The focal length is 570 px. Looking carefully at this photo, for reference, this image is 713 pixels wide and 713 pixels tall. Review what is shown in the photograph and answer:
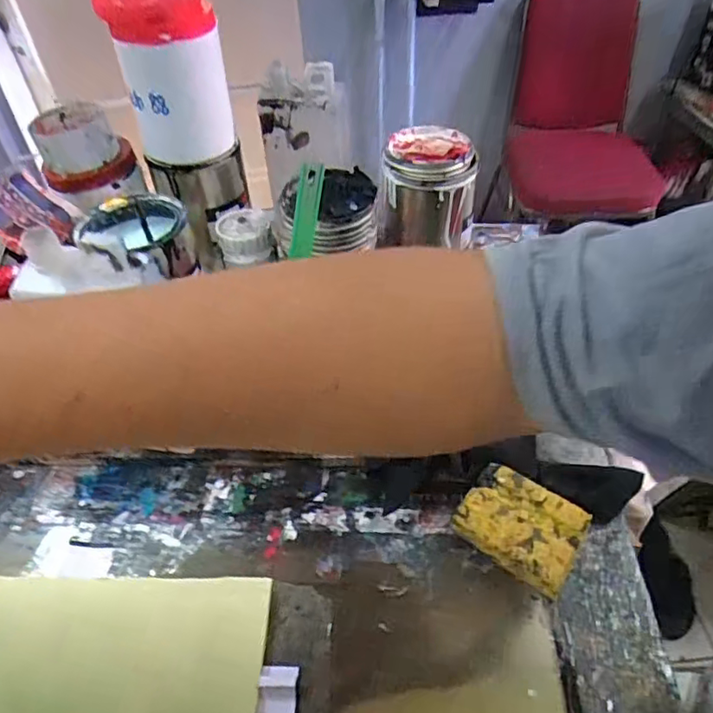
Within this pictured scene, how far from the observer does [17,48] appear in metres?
1.783

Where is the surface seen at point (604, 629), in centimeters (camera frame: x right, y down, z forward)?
(18.9, 20.8, 43.3)

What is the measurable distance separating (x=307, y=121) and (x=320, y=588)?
0.491 metres

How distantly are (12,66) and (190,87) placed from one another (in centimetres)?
161.2

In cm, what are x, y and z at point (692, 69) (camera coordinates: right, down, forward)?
(108.4, -92.5, 183.7)

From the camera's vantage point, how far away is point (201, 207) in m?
0.672

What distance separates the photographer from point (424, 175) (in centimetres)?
62.9

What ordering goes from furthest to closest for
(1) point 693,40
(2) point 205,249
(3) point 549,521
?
(1) point 693,40 > (2) point 205,249 > (3) point 549,521

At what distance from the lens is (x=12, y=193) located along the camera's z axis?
0.561 m

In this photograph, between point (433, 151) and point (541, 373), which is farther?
point (433, 151)

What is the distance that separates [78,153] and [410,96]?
2.154m

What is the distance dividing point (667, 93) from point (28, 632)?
219.6 cm

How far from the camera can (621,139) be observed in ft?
6.270

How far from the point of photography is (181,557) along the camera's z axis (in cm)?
48.6

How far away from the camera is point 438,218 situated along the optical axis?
2.195 ft

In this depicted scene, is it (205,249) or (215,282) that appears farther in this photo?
(205,249)

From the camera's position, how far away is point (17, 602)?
1.441 feet

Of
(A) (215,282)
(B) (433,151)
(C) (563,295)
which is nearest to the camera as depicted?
(A) (215,282)

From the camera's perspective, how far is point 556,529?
45.4cm

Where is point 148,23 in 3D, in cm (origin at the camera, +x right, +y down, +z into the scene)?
(-18.9, -30.3, 51.8)

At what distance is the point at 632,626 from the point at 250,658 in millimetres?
289

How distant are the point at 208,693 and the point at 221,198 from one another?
527mm

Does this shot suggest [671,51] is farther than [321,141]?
Yes
